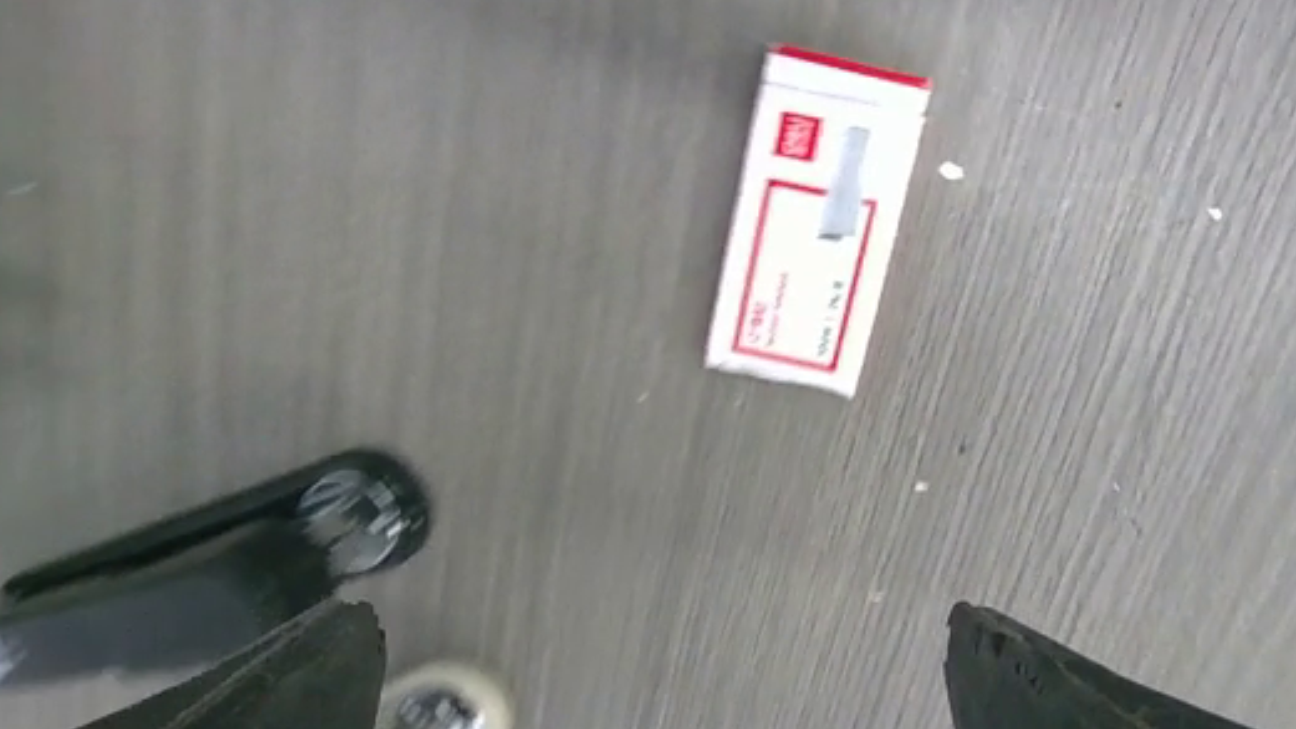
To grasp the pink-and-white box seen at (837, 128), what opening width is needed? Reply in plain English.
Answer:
In reality, the pink-and-white box seen at (837, 128) is 1.5 in wide.
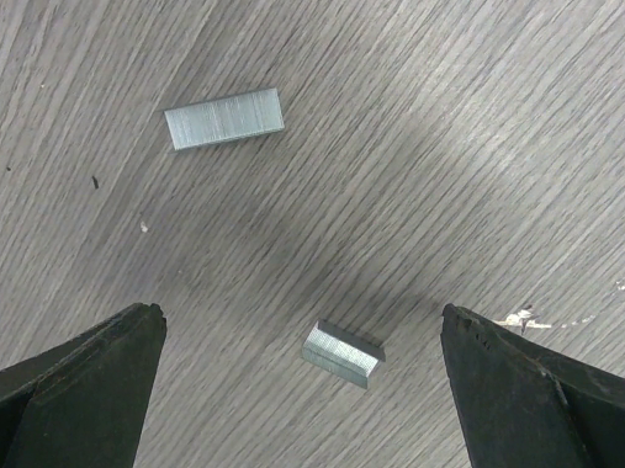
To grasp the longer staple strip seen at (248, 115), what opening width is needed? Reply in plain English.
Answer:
In reality, the longer staple strip seen at (248, 115) is 0.5 in wide.
